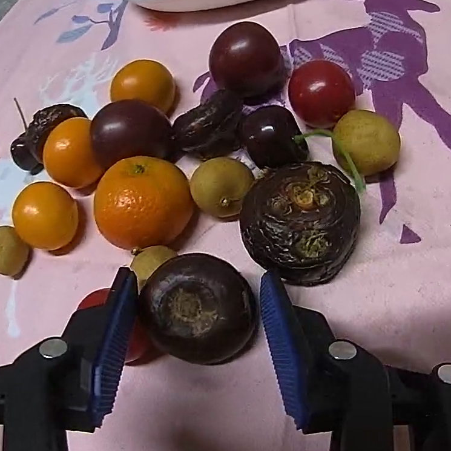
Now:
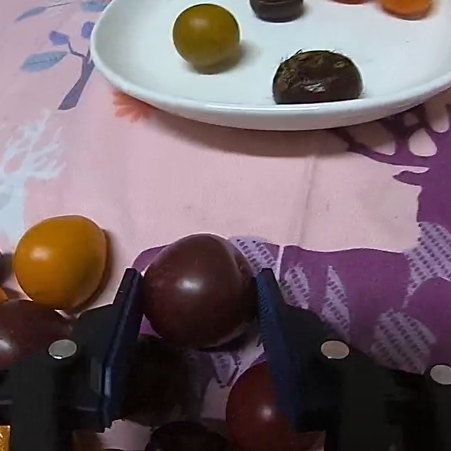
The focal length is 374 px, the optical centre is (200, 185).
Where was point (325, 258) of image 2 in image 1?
[316, 41]
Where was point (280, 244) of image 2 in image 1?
[286, 44]
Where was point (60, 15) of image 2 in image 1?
[74, 7]
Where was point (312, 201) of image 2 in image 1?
[298, 22]
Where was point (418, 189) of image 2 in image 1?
[362, 1]
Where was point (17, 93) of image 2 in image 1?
[60, 56]
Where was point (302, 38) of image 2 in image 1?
out of view
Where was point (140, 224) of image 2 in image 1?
[191, 67]
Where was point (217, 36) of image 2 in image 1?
out of view
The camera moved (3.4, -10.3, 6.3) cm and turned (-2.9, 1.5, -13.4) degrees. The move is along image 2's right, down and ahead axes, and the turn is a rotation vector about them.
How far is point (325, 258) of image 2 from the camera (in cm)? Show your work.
In image 1: (316, 41)
Lens distortion: too large to triangulate
Depth by eye ≈ 13.2 cm
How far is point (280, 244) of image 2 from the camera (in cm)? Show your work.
In image 1: (286, 44)
Lens distortion: too large to triangulate
Depth by eye ≈ 14.0 cm
